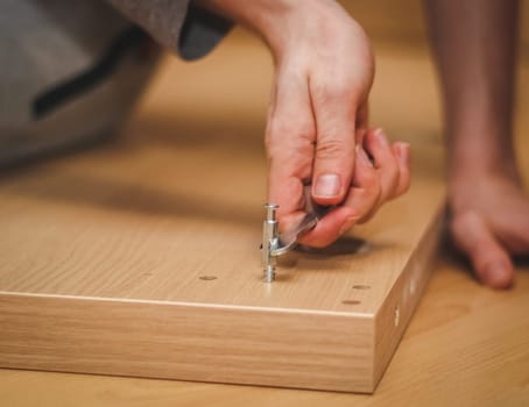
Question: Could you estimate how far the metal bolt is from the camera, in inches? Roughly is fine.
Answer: 27 in.

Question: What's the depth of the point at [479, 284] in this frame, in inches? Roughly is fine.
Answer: 31 in.

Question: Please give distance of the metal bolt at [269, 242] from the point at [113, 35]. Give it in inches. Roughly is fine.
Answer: 12 in.

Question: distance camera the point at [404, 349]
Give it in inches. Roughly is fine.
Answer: 27 in.

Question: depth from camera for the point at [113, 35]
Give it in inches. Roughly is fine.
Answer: 37 in.

